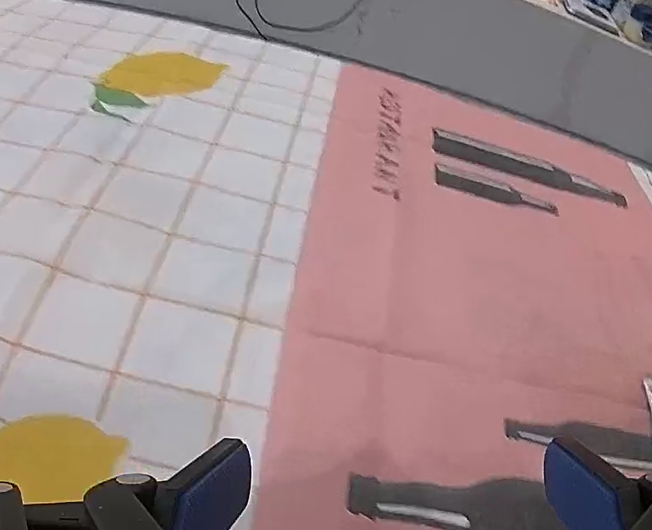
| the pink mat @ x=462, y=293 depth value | 0.35 metres. |
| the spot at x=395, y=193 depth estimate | 0.40 metres. |
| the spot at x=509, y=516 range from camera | 0.25 metres. |
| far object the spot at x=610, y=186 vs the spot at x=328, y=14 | The spot at x=328, y=14. |
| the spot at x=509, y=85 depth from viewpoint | 1.49 metres. |
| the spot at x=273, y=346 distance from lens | 0.29 metres. |
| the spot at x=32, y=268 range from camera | 0.29 metres. |
